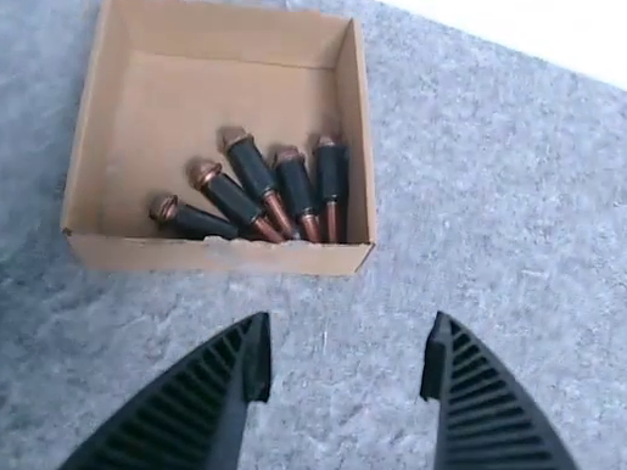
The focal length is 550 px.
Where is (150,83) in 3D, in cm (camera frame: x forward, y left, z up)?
(35.0, 10.4, 9.7)

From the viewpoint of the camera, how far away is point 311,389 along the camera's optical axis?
291 millimetres

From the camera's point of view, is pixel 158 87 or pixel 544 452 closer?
pixel 544 452

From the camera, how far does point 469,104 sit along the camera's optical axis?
38.6cm

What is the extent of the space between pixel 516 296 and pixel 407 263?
2.71 inches

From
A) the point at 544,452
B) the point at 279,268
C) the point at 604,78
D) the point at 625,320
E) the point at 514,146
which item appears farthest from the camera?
the point at 604,78

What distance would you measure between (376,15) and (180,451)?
0.38 m

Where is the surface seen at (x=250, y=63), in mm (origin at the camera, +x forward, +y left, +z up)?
(368, 43, 115)

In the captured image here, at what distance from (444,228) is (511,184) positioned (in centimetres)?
6.1

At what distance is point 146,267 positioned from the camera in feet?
0.97

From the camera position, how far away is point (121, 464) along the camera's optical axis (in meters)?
0.08

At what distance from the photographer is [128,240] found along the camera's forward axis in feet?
0.85

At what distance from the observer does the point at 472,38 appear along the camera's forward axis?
0.41 m

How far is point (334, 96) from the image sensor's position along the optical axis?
1.204 feet

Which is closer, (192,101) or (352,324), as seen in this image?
(352,324)

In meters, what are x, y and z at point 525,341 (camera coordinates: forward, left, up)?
(0.320, -0.123, -0.062)

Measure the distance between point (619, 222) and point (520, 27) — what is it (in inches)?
6.16

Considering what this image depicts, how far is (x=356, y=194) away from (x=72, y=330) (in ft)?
0.54

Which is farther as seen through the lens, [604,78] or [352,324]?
[604,78]

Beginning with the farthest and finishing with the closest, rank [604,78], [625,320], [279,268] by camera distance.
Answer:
1. [604,78]
2. [625,320]
3. [279,268]

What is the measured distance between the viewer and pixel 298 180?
1.042 ft

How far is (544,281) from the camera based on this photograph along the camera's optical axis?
338 mm

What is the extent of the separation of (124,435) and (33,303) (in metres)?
0.23
